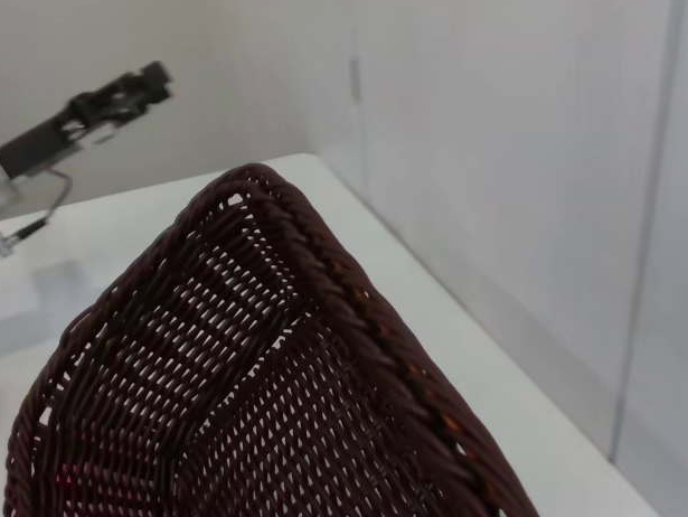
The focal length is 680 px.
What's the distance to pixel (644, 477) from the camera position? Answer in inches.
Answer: roughly 15.5 in
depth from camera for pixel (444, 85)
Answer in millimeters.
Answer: roughly 475 mm
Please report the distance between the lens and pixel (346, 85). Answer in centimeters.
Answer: roughly 66.2 cm
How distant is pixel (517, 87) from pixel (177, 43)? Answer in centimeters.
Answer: roughly 79.7 cm
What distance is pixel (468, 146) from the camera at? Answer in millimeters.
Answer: roughly 470 mm
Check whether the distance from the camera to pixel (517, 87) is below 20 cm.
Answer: no
